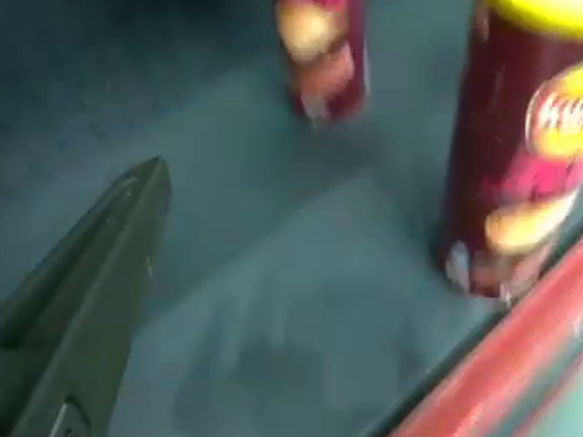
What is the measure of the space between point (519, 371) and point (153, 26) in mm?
340

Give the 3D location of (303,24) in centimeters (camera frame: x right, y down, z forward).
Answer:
(0.8, -12.1, 34.8)

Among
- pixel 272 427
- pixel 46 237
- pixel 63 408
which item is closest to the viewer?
pixel 63 408

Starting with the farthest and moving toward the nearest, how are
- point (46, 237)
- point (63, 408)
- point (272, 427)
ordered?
point (46, 237) → point (272, 427) → point (63, 408)

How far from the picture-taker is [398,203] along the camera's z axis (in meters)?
0.372

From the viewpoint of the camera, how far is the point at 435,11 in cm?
48.0

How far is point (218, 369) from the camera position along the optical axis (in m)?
0.329

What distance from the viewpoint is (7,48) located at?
0.372 metres

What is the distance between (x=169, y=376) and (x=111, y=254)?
0.817 feet

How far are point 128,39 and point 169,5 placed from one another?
0.038 metres

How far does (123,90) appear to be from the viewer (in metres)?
0.428

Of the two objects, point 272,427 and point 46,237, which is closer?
point 272,427

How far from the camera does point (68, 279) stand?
0.310 ft

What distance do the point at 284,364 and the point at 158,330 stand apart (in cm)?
8.2

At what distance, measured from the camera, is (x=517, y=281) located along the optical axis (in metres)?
0.309

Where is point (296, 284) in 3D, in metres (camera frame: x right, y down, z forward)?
(0.004, 0.041, 0.353)

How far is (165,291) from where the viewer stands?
365 mm

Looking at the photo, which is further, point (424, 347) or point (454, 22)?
point (454, 22)

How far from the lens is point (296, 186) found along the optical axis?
1.299 feet

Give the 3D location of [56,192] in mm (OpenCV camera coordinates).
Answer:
(-171, -19, 429)

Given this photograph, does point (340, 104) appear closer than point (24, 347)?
No

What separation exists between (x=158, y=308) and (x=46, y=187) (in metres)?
0.147

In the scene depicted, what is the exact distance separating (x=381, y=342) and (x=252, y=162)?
167 mm
